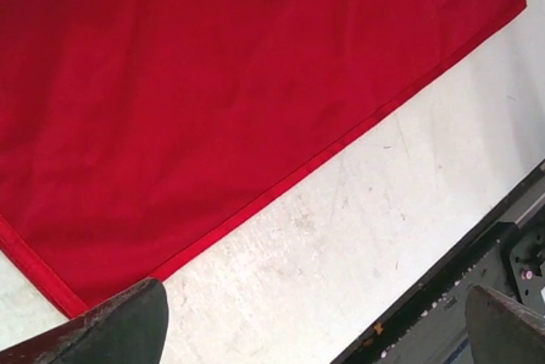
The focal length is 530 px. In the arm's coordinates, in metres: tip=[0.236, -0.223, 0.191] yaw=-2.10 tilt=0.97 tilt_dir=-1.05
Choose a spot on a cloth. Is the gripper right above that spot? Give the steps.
Cloth: at (120, 81)
Spot straight below the gripper: (126, 241)
Offset right in the image ≈ -0.001 m
Offset up in the image ≈ 0.090 m
Image right, in the arm's axes = (cos(yaw), sin(yaw)) = (cos(-2.10), sin(-2.10)) = (-0.505, -0.863)
Image up, in the arm's axes = (-sin(yaw), cos(yaw)) = (0.863, -0.505)
Move = offset right × image right + offset up × image up = -0.001 × (-0.505, -0.863) + 0.090 × (0.863, -0.505) = (0.078, -0.045) m
New position = tip + move = (0.236, -0.223) + (0.078, -0.045) = (0.314, -0.268) m
Distance to move = √(0.078² + (-0.045)²) = 0.090 m
Lined up (within 0.02 m)? 0.090 ≥ 0.02, so no
